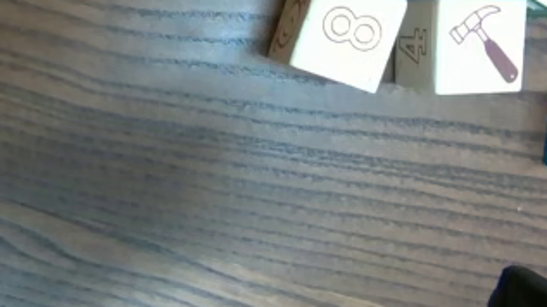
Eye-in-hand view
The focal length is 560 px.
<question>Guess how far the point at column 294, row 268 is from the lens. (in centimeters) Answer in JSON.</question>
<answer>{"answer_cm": 21.9}</answer>
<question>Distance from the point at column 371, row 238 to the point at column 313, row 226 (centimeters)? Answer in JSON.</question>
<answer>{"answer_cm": 2.4}</answer>
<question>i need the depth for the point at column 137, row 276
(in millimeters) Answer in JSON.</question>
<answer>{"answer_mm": 204}</answer>
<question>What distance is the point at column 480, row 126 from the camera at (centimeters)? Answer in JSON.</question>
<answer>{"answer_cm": 22.5}</answer>
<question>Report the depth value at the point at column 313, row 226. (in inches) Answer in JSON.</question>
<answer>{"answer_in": 8.5}</answer>
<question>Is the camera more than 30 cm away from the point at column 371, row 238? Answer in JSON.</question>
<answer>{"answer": false}</answer>
